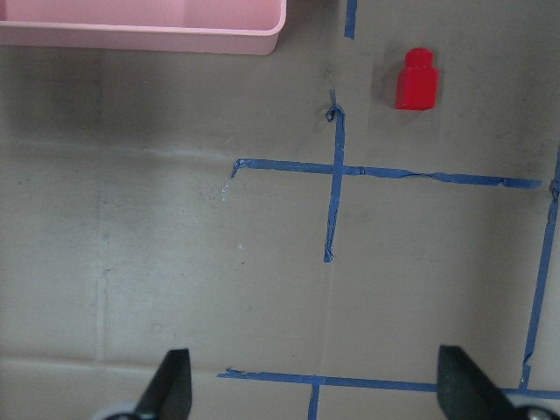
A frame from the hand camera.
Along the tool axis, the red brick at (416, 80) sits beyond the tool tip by 0.25 meters.
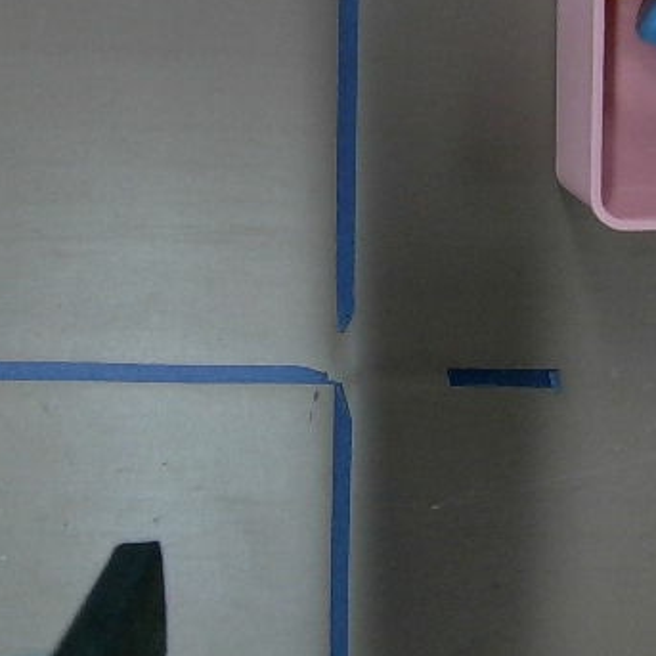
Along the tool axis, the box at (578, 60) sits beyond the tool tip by 0.26 meters.
